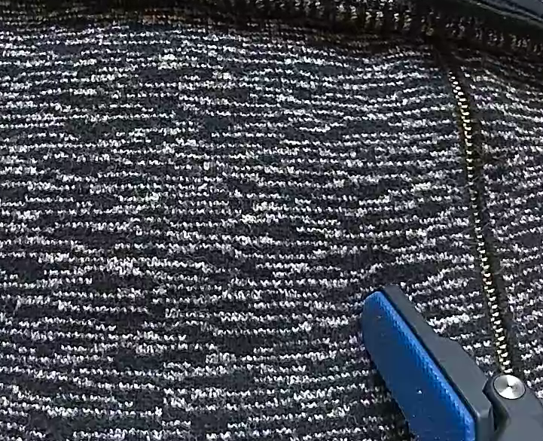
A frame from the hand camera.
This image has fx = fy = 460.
Compared with the spot at (144, 84), is the spot at (424, 320) closer to the camera?
=> Yes
what is distance of the spot at (123, 359) to the camera
Use cm. Reply in plain English.
=> From where the picture was taken, the spot at (123, 359) is about 9.8 centimetres away.
Can you see whether the spot at (285, 62) or the spot at (61, 126) is farther from the camera? Reply in plain English.
=> Out of the spot at (285, 62) and the spot at (61, 126), the one further from the camera is the spot at (285, 62).
Please verify whether the lens is less than 20 centimetres from the spot at (161, 0).
=> Yes
camera to the spot at (280, 260) distance pls
Use cm. Reply in plain English.
=> Relative to the camera, the spot at (280, 260) sits at a depth of 11.3 centimetres.
